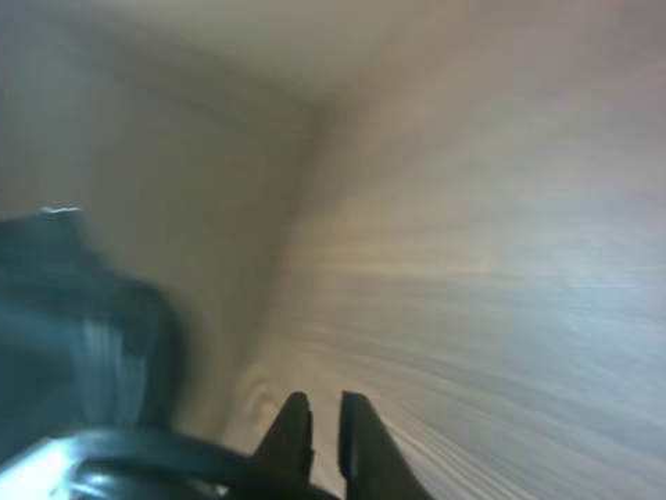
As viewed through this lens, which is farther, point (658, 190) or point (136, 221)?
point (136, 221)

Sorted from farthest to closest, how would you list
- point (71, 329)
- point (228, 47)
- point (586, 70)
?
point (228, 47)
point (586, 70)
point (71, 329)

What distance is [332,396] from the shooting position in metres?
0.53

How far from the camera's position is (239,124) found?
933 mm

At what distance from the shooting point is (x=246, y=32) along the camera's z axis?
0.77 metres

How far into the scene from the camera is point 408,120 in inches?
22.47

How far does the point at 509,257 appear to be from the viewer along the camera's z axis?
33.9 cm

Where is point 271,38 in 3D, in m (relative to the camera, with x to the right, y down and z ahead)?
(-0.106, -0.363, 0.768)

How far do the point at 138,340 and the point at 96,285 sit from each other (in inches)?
0.78

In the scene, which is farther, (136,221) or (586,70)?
(136,221)

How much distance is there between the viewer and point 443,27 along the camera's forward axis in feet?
1.84

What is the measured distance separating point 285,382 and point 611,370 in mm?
508

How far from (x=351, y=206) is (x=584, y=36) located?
371mm

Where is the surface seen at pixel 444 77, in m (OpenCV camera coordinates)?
(0.130, -0.201, 0.522)

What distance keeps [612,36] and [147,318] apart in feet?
1.18

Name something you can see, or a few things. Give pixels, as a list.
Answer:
- dark cord [142, 456]

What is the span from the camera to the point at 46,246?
0.12 m

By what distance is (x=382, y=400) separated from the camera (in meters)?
0.43
